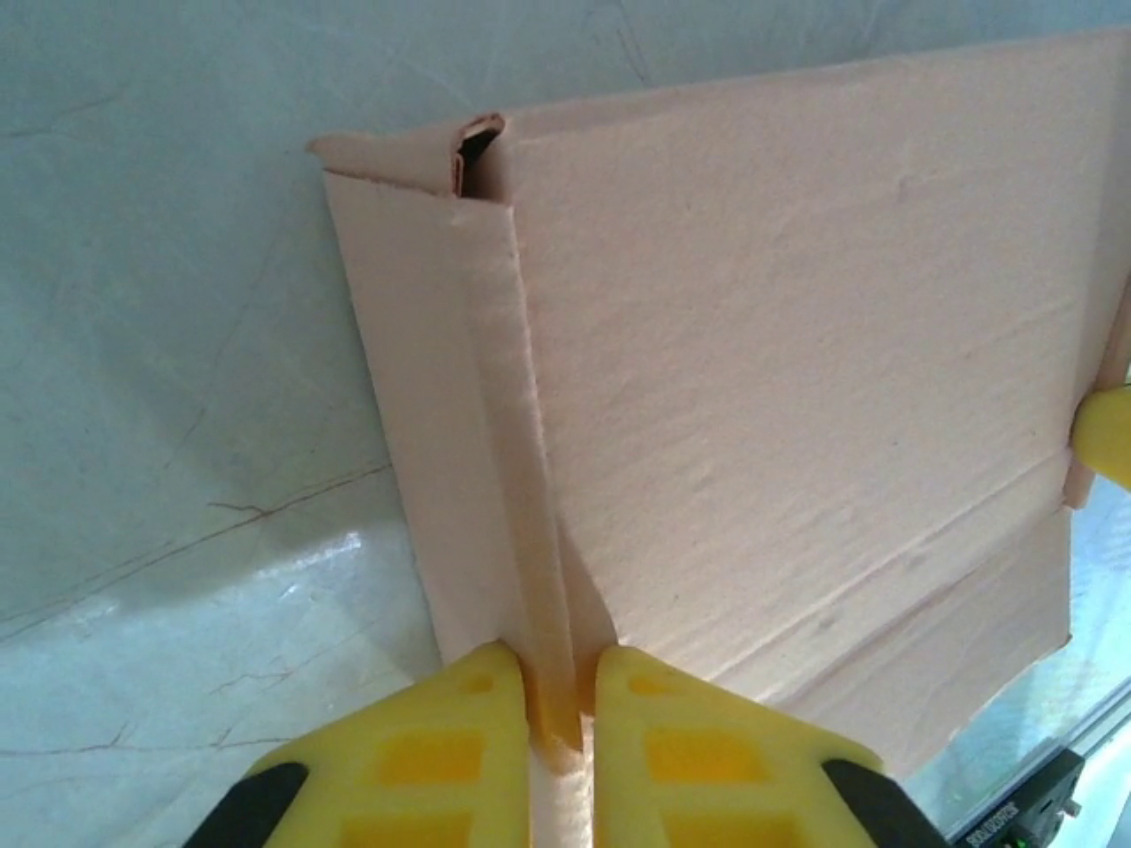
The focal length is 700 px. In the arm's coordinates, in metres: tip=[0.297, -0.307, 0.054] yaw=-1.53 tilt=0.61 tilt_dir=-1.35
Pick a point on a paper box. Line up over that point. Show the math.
Paper box: pixel (796, 354)
Spot straight below the gripper: (479, 607)
Offset right in the picture ≈ 0.037 m
Offset up in the picture ≈ 0.042 m
Picture right, in the arm's axes = (cos(yaw), sin(yaw)) = (cos(-1.53), sin(-1.53)) = (0.041, -0.999)
Picture up, in the arm's axes = (-sin(yaw), cos(yaw)) = (0.999, 0.041)
Move = offset right × picture right + offset up × picture up = 0.037 × (0.041, -0.999) + 0.042 × (0.999, 0.041) = (0.043, -0.035) m
New position = tip + move = (0.297, -0.307) + (0.043, -0.035) = (0.340, -0.342) m
Length of the move = √(0.043² + (-0.035)²) = 0.055 m
Lined up before the move (within 0.02 m)? 0.055 ≥ 0.02, so no
